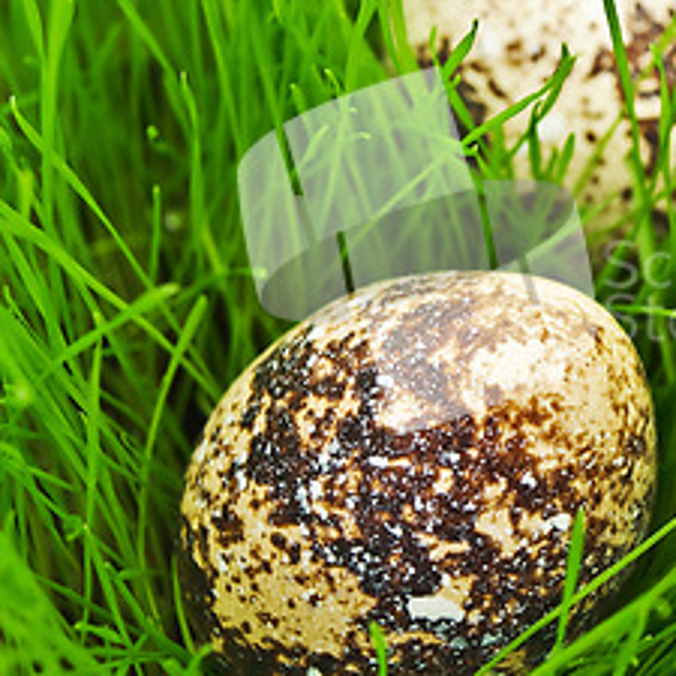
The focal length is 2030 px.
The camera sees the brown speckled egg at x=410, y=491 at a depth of 12 cm.
